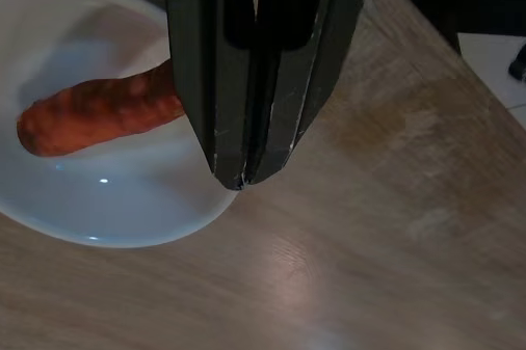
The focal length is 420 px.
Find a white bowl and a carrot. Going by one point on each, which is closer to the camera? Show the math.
White bowl: pixel (79, 199), depth ≈ 24.8 cm
Carrot: pixel (96, 111), depth ≈ 18.4 cm
Comparison: 18.4 < 24.8
Answer: carrot
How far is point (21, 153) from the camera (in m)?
0.226
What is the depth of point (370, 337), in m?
0.466
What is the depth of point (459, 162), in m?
0.269
